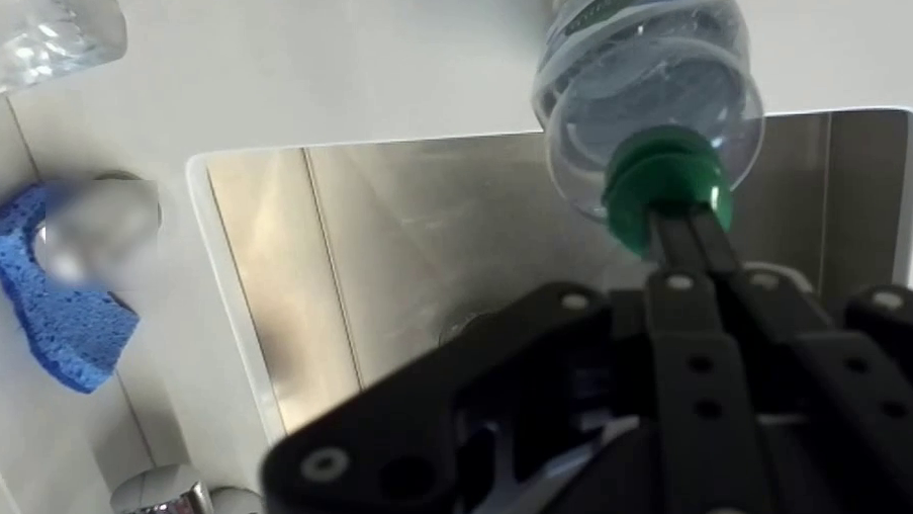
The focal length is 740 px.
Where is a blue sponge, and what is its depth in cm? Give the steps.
Pixel: (79, 324)
Edges: (2, 208), (110, 375)
Span in the image = √((110 - 2)² + (375 - 208)²) = 199 px
True span ≈ 10.9 cm
Distance from the camera = focal length · true span / span in the image = 740 · 10.9 / 199 = 40.5 cm
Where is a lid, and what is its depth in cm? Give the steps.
Pixel: (663, 167)
Edges: (603, 206), (721, 167)
Span in the image = √((721 - 603)² + (206 - 167)²) = 124 px
True span ≈ 2.9 cm
Distance from the camera = focal length · true span / span in the image = 740 · 2.9 / 124 = 17.3 cm
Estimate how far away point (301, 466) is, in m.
0.085
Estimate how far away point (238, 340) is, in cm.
48.0
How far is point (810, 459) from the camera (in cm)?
8.9
